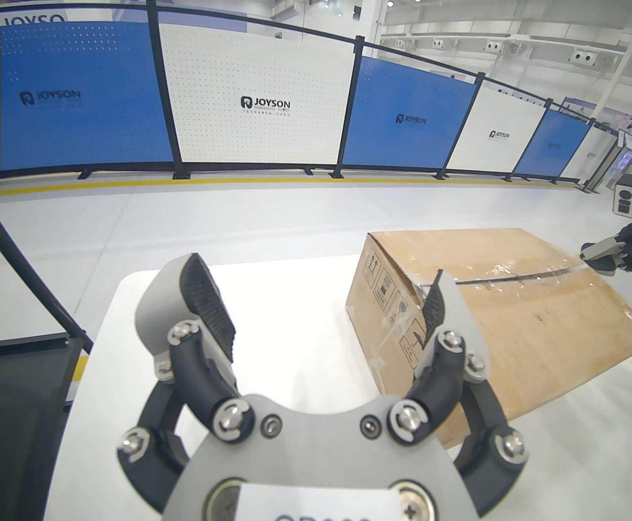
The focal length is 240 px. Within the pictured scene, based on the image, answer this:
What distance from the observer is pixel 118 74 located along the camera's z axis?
1479 millimetres

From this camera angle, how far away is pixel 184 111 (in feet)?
5.795

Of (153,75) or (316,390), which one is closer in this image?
(316,390)

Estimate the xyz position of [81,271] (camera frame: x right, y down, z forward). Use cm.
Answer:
(-120.9, 5.6, 111.8)

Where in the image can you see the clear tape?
(514, 279)

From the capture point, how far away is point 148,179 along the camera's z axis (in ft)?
6.313

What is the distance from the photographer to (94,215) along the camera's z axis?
1464mm

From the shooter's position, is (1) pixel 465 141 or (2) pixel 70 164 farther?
(1) pixel 465 141

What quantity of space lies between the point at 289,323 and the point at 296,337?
0.029 meters

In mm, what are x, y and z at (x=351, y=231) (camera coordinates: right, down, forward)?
(230, -219, 1794)

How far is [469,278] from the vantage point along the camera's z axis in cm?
26.1

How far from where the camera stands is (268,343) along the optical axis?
14.06 inches

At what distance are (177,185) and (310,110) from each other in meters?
1.327

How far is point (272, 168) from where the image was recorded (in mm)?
2346

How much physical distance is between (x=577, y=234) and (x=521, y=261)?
341.8 centimetres

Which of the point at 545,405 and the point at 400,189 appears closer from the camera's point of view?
the point at 545,405

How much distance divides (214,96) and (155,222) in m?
1.090

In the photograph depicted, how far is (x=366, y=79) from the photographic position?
207.0 centimetres
